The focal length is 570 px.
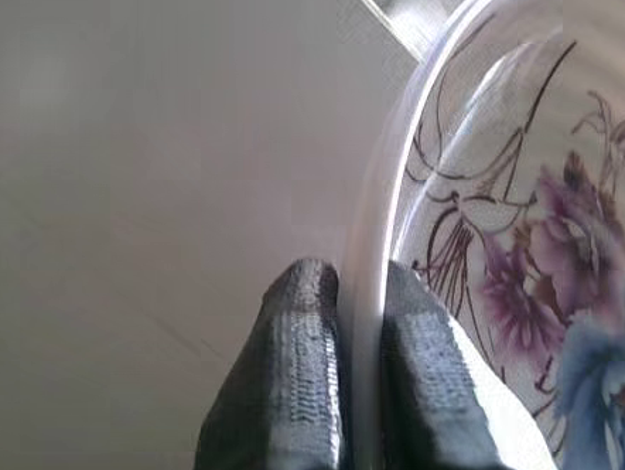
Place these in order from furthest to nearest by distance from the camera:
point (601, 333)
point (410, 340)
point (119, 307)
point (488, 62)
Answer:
point (119, 307)
point (601, 333)
point (488, 62)
point (410, 340)

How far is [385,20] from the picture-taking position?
1.122 ft

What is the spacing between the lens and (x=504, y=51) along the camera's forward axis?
0.131m

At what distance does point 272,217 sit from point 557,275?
0.840 feet

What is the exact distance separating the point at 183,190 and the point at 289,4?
0.136 meters

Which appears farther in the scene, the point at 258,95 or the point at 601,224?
the point at 258,95

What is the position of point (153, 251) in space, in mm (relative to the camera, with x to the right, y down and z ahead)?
(-113, 12, 403)

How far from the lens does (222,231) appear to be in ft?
1.304

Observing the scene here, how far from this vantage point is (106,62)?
344 mm

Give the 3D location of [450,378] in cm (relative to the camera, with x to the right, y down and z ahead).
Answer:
(1.6, 1.6, 6.5)

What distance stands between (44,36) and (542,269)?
0.313m

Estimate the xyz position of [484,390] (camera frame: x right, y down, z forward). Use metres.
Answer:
(0.019, 0.017, 0.065)

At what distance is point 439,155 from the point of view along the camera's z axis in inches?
5.09

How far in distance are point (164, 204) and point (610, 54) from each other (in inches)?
11.59

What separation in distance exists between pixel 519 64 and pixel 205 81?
247mm

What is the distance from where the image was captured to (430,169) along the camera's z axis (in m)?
0.128

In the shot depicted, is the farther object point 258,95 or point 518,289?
point 258,95

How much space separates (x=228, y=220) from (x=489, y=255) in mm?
271

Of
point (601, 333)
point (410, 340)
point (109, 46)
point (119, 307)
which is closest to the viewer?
point (410, 340)

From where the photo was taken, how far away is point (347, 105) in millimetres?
362

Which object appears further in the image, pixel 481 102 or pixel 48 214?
pixel 48 214

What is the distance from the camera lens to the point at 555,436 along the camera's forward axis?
5.65 inches

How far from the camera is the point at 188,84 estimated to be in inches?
13.84
